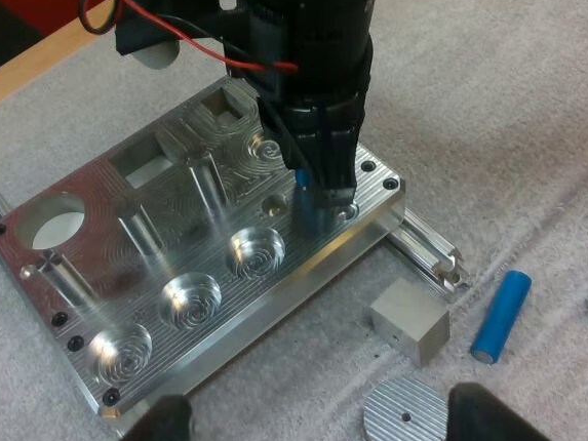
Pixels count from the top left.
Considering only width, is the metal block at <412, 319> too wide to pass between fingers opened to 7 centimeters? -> no
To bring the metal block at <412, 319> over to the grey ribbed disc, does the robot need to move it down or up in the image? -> down
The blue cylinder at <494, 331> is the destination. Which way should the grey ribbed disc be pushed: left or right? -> right
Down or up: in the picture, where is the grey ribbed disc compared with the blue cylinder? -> down
